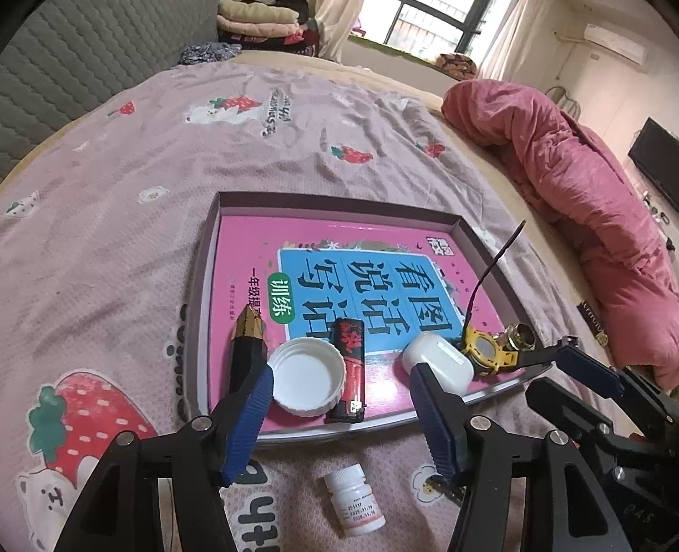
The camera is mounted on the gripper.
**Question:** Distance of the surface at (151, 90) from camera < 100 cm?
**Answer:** Yes.

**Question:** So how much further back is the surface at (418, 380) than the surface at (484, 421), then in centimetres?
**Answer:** Roughly 3.3 cm.

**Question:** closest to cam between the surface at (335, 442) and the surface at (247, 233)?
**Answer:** The surface at (335, 442).

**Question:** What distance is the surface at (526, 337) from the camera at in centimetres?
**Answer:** Roughly 21.7 cm.

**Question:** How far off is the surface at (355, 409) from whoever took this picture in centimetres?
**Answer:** Roughly 16.4 cm.

